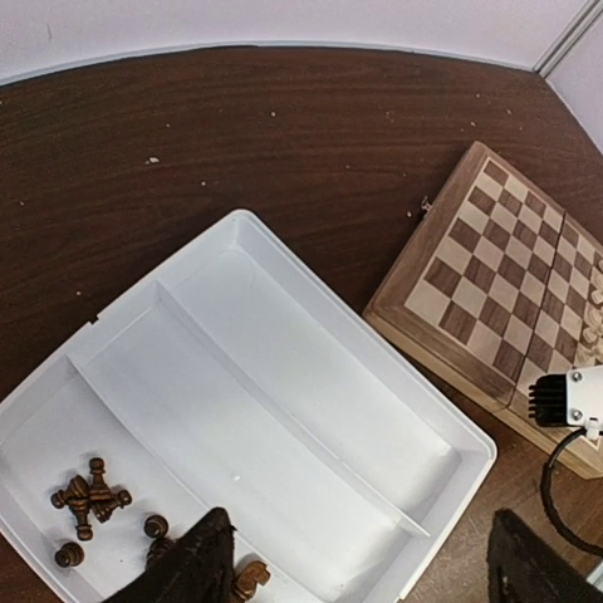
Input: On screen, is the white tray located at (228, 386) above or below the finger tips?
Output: The white tray located at (228, 386) appears above the finger tips in the photo.
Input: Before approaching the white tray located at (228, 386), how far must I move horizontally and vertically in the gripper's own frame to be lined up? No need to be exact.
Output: You'd move 9cm left and 8cm down.
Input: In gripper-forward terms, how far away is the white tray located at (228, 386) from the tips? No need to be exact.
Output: Close to 18cm.
